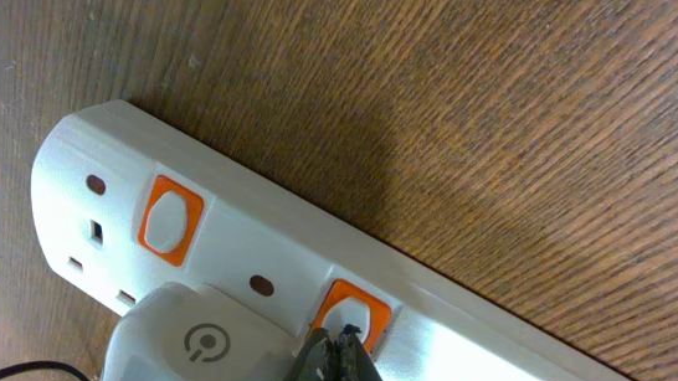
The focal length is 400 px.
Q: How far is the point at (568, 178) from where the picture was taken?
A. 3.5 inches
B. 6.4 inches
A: A
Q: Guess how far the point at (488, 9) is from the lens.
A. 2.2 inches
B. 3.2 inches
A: B
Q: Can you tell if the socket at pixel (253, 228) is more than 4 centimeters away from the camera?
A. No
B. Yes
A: B
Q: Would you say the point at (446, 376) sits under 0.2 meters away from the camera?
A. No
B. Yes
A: B
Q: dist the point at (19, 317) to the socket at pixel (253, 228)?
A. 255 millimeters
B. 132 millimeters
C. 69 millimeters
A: A
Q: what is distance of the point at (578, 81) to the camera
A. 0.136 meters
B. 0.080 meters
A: B
